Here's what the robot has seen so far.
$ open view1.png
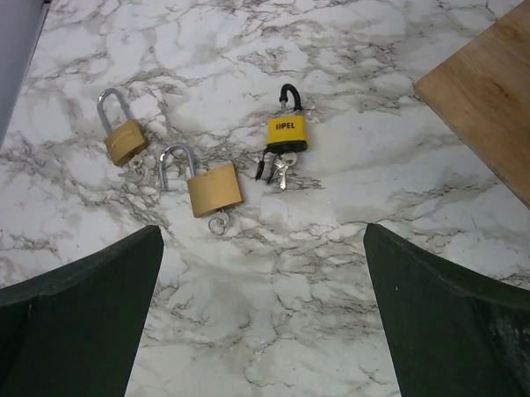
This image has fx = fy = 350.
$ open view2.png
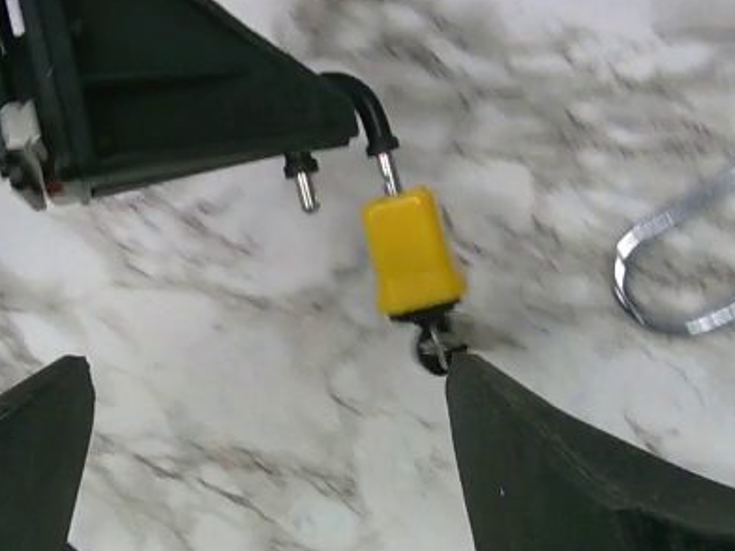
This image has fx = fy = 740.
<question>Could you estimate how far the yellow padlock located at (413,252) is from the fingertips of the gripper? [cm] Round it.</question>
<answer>9</answer>
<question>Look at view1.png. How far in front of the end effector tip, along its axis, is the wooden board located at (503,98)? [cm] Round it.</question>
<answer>21</answer>
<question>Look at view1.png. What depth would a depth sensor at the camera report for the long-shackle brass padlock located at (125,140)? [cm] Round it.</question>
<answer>48</answer>
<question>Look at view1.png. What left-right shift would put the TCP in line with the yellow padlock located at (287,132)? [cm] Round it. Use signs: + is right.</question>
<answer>+2</answer>
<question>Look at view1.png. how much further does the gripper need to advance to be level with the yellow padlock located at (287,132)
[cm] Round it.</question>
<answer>22</answer>
